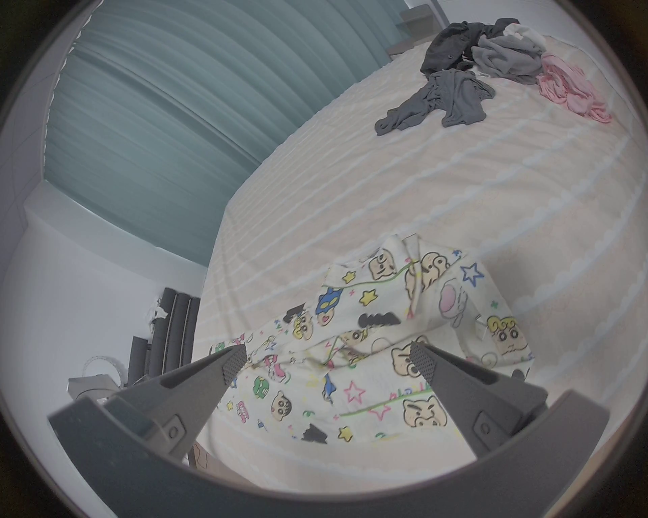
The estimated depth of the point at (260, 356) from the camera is 11 inches.
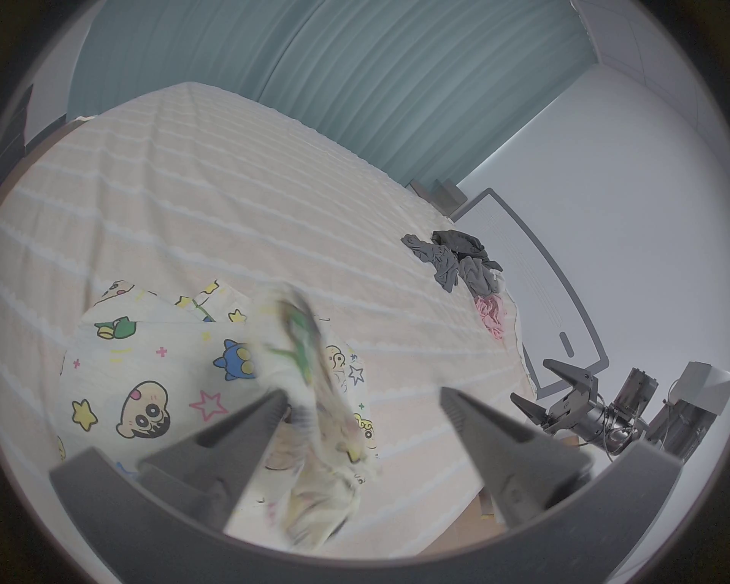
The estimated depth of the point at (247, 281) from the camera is 9 inches.
